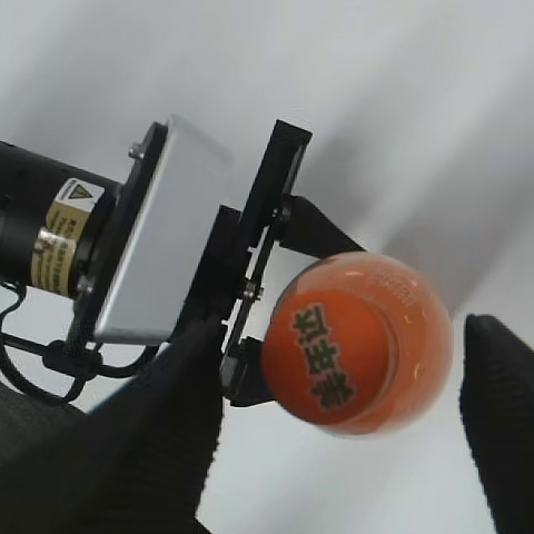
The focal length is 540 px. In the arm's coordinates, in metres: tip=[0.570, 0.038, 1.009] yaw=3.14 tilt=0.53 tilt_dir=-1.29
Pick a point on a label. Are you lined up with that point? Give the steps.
Label: pixel (77, 197)
Spot straight below the gripper: (395, 314)
Error right in the picture ≈ -0.133 m
Error up in the picture ≈ 0.059 m
Picture right, in the arm's axes = (cos(yaw), sin(yaw)) = (cos(3.14), sin(3.14)) = (-1.000, 0.002)
Picture up, in the arm's axes = (-sin(yaw), cos(yaw)) = (-0.002, -1.000)
Move = error right · picture right + error up · picture up = -0.133 · (-1.000, 0.002) + 0.059 · (-0.002, -1.000) = (0.133, -0.059) m
Target = tip + move = (0.570, 0.038) + (0.133, -0.059) = (0.703, -0.021) m
Distance to move = √(0.133² + (-0.059)²) = 0.145 m
Lined up (within 0.02 m)? 0.145 ≥ 0.02, so no
